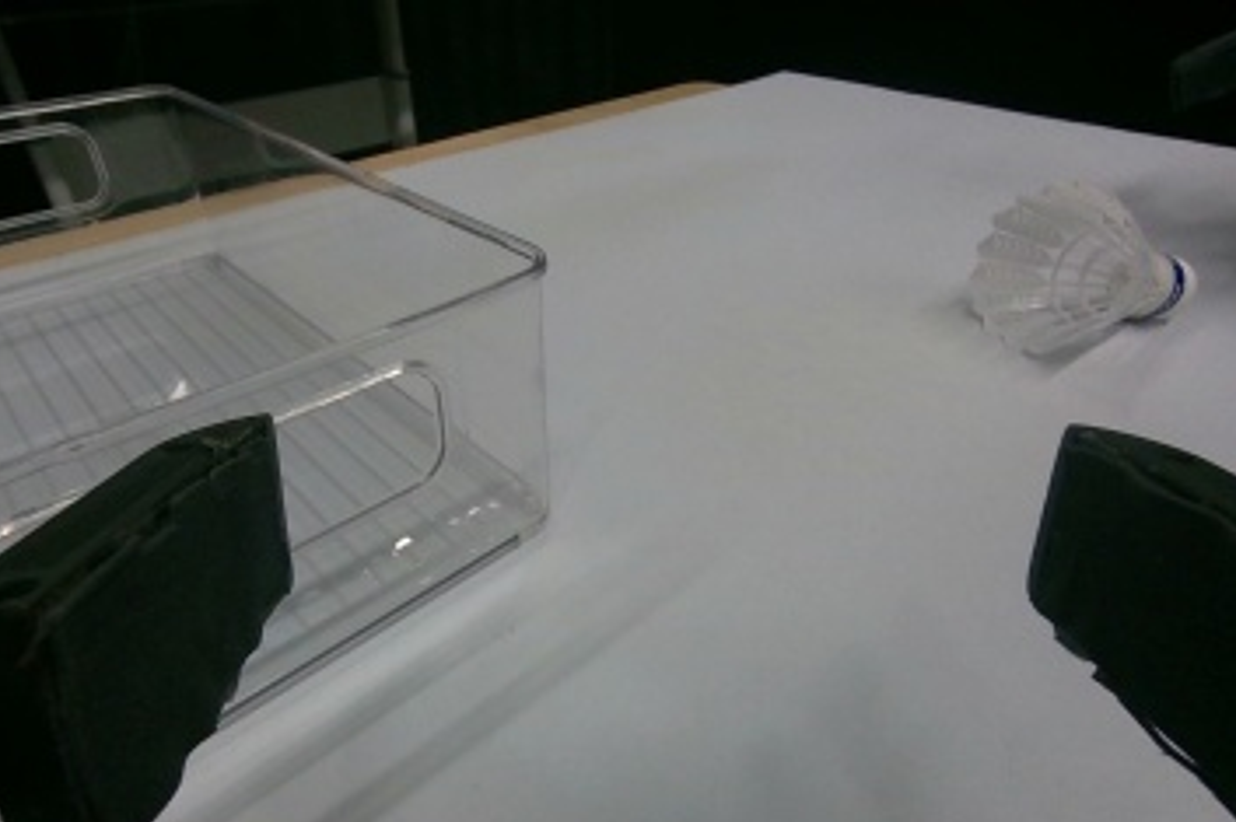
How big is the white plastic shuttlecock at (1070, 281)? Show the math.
Real size ≈ 6.2 cm
Edges: (999, 214), (1116, 325)
Size in pixels = √((1116 - 999)² + (325 - 214)²) = 161 px
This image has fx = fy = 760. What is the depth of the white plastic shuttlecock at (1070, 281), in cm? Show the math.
Distance from the camera = focal length × real size / size in pixels = 760 × 6.2 / 161 = 29.3 cm
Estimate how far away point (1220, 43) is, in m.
0.35
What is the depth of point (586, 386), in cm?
26.8
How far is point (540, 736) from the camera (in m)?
0.16
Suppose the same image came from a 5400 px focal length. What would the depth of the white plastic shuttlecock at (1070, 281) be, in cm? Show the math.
Distance from the camera = focal length × real size / size in pixels = 5400 × 6.2 / 161 = 208.0 cm
